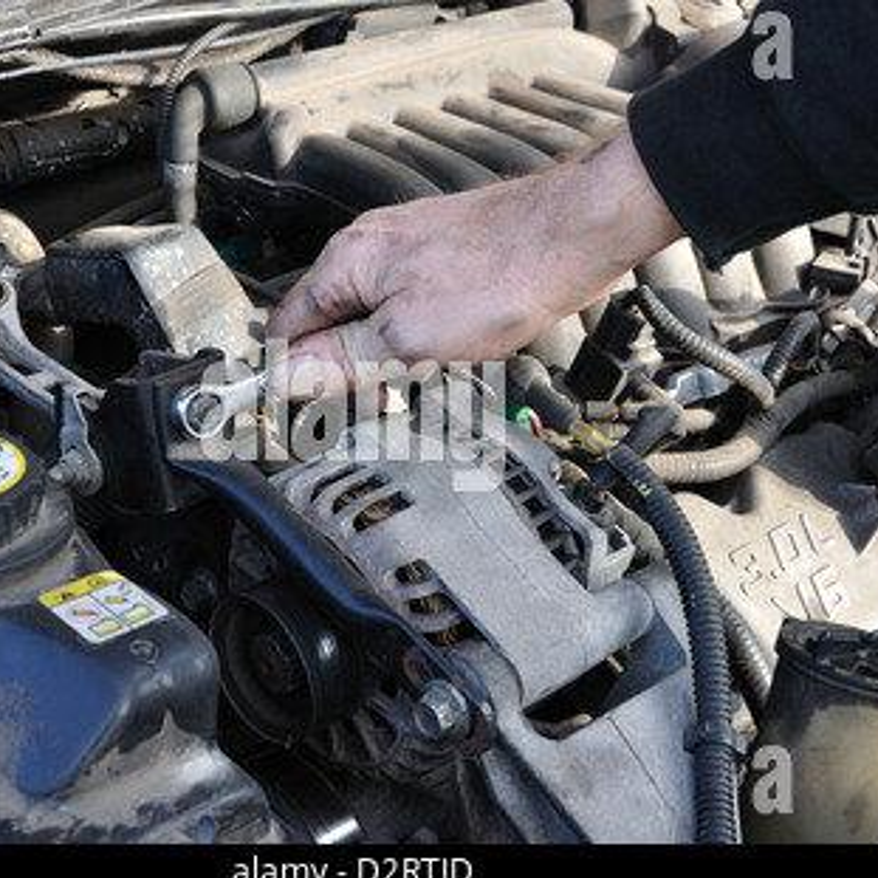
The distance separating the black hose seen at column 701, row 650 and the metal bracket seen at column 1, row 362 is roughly 37 cm.
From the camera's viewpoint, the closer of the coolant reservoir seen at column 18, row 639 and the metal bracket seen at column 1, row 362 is the coolant reservoir.
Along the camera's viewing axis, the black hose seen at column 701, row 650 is 93 cm out.
